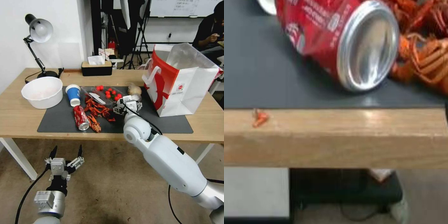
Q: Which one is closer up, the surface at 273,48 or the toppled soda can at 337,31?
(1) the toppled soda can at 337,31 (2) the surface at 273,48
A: 1
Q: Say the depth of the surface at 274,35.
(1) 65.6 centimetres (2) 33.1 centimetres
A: 2
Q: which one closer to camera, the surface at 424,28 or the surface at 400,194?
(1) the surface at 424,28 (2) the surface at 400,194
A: 1
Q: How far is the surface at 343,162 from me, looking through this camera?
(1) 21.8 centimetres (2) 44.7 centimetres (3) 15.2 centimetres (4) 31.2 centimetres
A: 1
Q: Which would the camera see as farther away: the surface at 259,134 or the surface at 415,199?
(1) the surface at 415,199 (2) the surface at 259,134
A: 1
